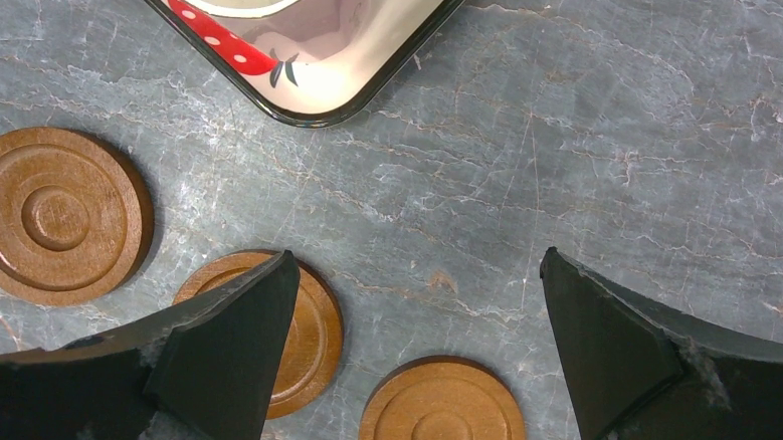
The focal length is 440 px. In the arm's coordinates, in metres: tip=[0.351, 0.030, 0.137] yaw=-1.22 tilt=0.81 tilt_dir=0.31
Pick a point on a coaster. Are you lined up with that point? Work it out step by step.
Coaster: at (75, 203)
Where the gripper would land if lowered vertically: (413, 223)
Offset right in the picture ≈ -0.207 m
Offset up in the picture ≈ 0.014 m
Picture right, in the arm's axes = (cos(yaw), sin(yaw)) = (cos(-1.22), sin(-1.22)) = (0.344, -0.939)
Picture up, in the arm's axes = (-sin(yaw), cos(yaw)) = (0.939, 0.344)
Move = offset right × picture right + offset up × picture up = -0.207 × (0.344, -0.939) + 0.014 × (0.939, 0.344) = (-0.058, 0.199) m
New position = tip + move = (0.351, 0.030) + (-0.058, 0.199) = (0.293, 0.229) m
Distance to move = √((-0.058)² + 0.199²) = 0.207 m
Lined up (within 0.02 m)? 0.207 ≥ 0.02, so no
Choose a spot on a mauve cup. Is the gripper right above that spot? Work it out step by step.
Mauve cup: at (300, 7)
Where the gripper would land if lowered vertically: (413, 223)
Offset right in the picture ≈ -0.043 m
Offset up in the picture ≈ 0.090 m
Picture right, in the arm's axes = (cos(yaw), sin(yaw)) = (cos(-1.22), sin(-1.22)) = (0.344, -0.939)
Picture up, in the arm's axes = (-sin(yaw), cos(yaw)) = (0.939, 0.344)
Move = offset right × picture right + offset up × picture up = -0.043 × (0.344, -0.939) + 0.090 × (0.939, 0.344) = (0.070, 0.071) m
New position = tip + move = (0.351, 0.030) + (0.070, 0.071) = (0.421, 0.101) m
Distance to move = √(0.070² + 0.071²) = 0.100 m
Lined up (within 0.02 m)? 0.100 ≥ 0.02, so no
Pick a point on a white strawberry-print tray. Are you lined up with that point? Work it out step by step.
White strawberry-print tray: at (312, 90)
Where the gripper would land if lowered vertically: (413, 223)
Offset right in the picture ≈ -0.061 m
Offset up in the picture ≈ 0.082 m
Picture right, in the arm's axes = (cos(yaw), sin(yaw)) = (cos(-1.22), sin(-1.22)) = (0.344, -0.939)
Picture up, in the arm's axes = (-sin(yaw), cos(yaw)) = (0.939, 0.344)
Move = offset right × picture right + offset up × picture up = -0.061 × (0.344, -0.939) + 0.082 × (0.939, 0.344) = (0.056, 0.085) m
New position = tip + move = (0.351, 0.030) + (0.056, 0.085) = (0.407, 0.115) m
Distance to move = √(0.056² + 0.085²) = 0.102 m
Lined up (within 0.02 m)? 0.102 ≥ 0.02, so no
